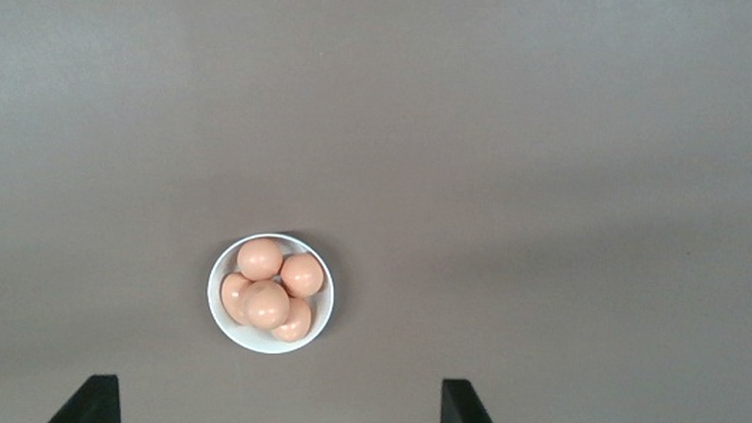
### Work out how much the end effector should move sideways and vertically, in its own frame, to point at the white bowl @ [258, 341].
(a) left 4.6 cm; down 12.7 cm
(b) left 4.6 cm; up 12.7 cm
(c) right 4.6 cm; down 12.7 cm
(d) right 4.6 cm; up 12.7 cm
a

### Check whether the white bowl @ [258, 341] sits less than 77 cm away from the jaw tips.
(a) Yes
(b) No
a

